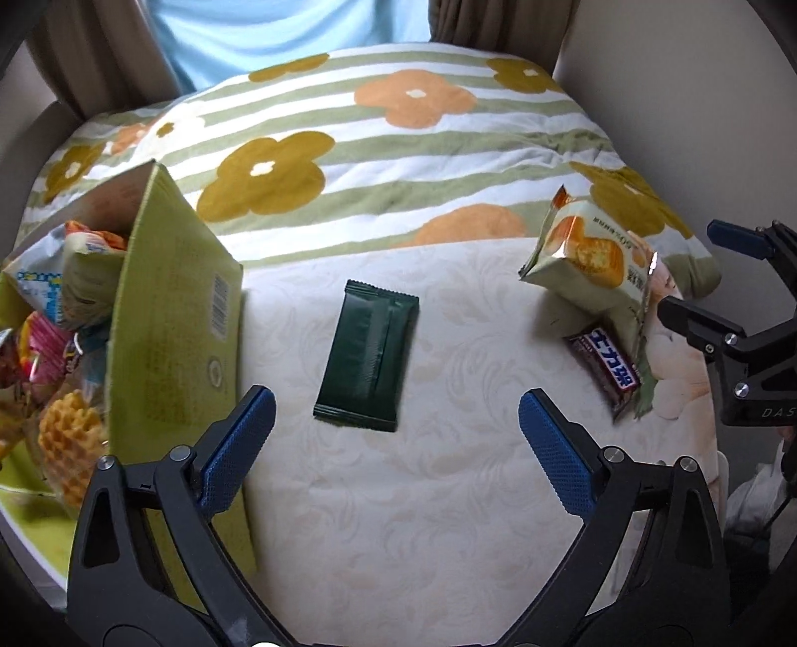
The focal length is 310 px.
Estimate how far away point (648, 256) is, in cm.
18.0
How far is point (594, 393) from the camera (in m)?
0.19
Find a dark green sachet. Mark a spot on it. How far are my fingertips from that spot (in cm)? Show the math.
Where the fingertips would meet: at (398, 384), depth ≈ 13.1 cm
Dark green sachet: at (368, 356), depth ≈ 19.7 cm
Forward = object depth − fingertip depth = 19.7 − 13.1 = 6.6 cm
Right of the fingertips ≈ -1.9 cm
Down from the fingertips ≈ -0.1 cm
Total distance = √(forward² + right² + down²) = √(6.6² + (-1.9)² + (-0.1)²) = 6.9 cm
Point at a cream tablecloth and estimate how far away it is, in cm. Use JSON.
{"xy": [398, 523], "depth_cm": 15.7}
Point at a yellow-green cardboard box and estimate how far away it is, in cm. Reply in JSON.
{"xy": [174, 319], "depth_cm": 12.1}
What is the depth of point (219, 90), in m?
0.67
